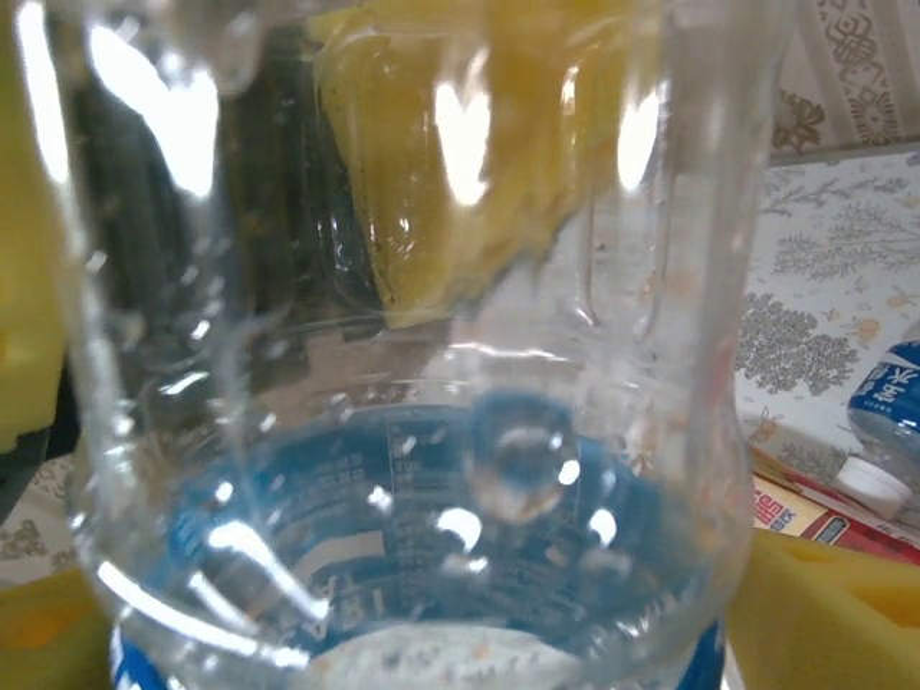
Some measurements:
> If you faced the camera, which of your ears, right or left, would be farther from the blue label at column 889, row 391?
right
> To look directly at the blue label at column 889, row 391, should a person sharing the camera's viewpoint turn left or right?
right
